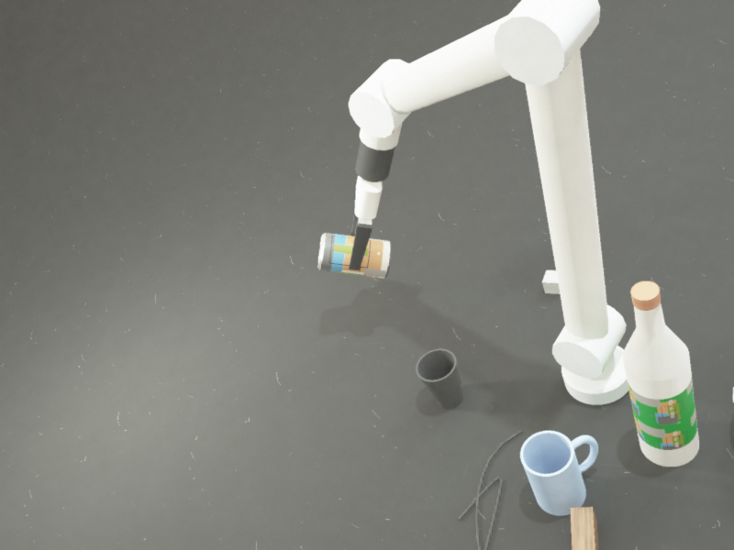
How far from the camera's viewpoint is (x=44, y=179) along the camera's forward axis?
248.4 cm

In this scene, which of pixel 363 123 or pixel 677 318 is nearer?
pixel 363 123

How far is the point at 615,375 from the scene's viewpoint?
1.084 metres

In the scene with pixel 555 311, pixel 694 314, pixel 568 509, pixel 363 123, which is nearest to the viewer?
pixel 568 509

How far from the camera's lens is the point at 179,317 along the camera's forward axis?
1634 mm

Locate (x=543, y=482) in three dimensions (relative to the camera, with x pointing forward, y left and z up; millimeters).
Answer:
(947, -226, -266)

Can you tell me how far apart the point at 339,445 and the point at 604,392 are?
1.410 ft

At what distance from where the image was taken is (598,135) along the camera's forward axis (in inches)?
62.22

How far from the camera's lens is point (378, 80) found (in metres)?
1.023

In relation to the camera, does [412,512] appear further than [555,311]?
No

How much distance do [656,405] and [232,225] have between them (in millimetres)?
1195

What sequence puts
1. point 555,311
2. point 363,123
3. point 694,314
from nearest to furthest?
point 363,123 → point 694,314 → point 555,311

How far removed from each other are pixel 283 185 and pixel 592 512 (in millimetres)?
1200

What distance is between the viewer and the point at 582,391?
1088 millimetres

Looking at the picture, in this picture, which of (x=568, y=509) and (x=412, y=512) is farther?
(x=412, y=512)

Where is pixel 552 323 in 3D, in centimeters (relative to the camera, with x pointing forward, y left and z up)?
(124.5, -31.3, -8.1)

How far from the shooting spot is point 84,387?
5.154ft

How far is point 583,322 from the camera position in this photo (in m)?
1.006

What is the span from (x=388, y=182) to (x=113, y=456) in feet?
2.761

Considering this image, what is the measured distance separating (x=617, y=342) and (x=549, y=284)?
0.793 feet

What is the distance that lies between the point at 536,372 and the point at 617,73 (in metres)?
0.888

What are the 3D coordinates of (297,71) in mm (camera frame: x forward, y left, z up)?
(2392, 224, 658)

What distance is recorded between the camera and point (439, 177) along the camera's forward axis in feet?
5.494
